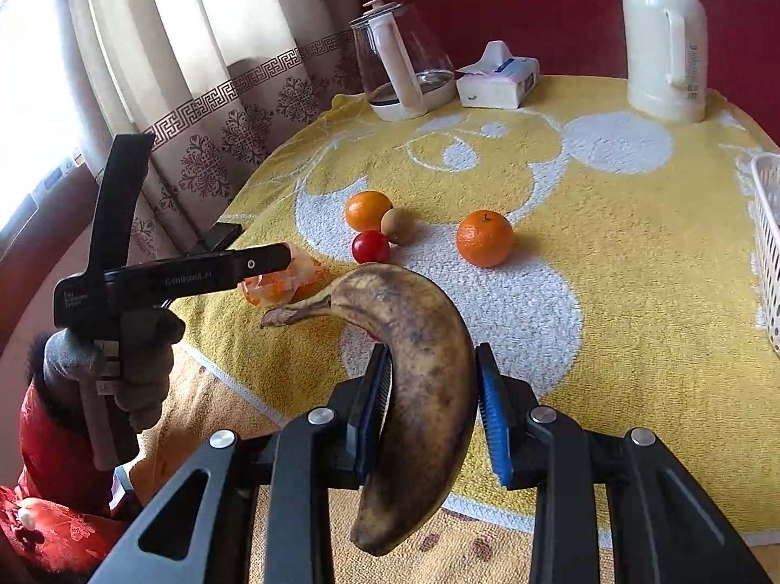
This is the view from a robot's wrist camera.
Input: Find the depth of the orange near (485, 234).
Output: 21.3 centimeters or so.
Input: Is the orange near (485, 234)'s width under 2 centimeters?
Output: No.
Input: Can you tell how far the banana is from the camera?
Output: Looks like 8.7 centimeters.
